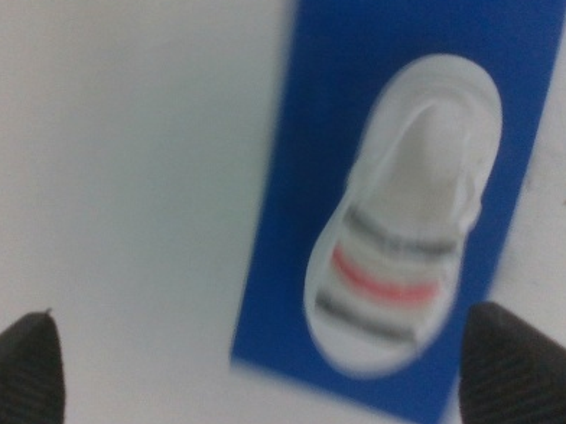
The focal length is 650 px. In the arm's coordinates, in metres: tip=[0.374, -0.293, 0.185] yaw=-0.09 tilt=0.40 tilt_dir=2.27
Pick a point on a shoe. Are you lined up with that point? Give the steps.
Shoe: pixel (370, 293)
Spot straight below the gripper: (361, 225)
Gap right in the image ≈ 0.003 m
Gap up in the image ≈ -0.027 m
Image right, in the arm's axes = (cos(yaw), sin(yaw)) = (cos(-0.09), sin(-0.09)) = (0.996, -0.090)
Image up, in the arm's axes = (-sin(yaw), cos(yaw)) = (0.090, 0.996)
Move = gap right × image right + gap up × image up = 0.003 × (0.996, -0.090) + (-0.027) × (0.090, 0.996) = (0.001, -0.027) m
New position = tip + move = (0.374, -0.293) + (0.001, -0.027) = (0.375, -0.320) m
Length of the move = √(0.001² + (-0.027)²) = 0.027 m
Lined up (within 0.02 m)? 0.027 ≥ 0.02, so no
